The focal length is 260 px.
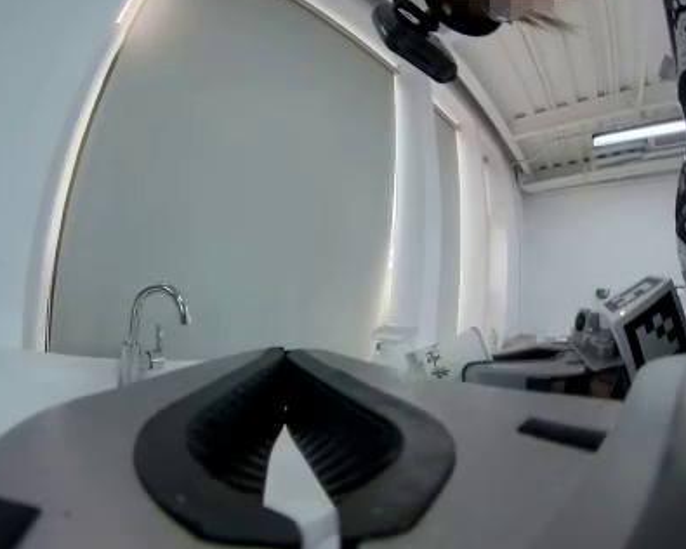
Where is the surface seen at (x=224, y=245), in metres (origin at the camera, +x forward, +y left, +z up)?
(0.838, 0.404, 0.091)

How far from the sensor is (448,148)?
221.5 cm

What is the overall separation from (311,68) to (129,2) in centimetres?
88.5

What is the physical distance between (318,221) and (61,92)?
1.030m

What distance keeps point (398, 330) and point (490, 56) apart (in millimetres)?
2635

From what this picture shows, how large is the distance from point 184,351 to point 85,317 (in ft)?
1.084

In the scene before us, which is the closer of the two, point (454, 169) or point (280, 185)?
point (280, 185)

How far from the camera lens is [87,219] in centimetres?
51.1

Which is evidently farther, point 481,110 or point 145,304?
point 481,110

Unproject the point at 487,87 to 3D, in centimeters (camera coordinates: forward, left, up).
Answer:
(214.5, -154.6, 175.8)

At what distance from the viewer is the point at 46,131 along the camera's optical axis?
29.7 centimetres

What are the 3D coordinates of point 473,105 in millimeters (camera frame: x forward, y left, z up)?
(2250, -1393, 1612)

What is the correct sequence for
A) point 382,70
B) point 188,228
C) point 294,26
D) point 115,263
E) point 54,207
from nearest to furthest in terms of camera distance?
point 54,207, point 115,263, point 188,228, point 294,26, point 382,70

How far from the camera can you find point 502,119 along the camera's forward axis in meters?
2.425

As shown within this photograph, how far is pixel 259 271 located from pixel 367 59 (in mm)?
1541

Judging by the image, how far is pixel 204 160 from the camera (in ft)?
2.453

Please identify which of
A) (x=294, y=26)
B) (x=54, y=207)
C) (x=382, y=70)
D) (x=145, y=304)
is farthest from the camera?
(x=382, y=70)

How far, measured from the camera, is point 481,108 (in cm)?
234.2

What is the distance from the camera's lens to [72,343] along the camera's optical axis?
0.504 m

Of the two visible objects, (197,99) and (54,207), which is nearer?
(54,207)

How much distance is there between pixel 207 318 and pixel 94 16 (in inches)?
40.71

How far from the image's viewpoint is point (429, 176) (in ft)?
5.179

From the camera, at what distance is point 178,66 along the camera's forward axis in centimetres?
62.3
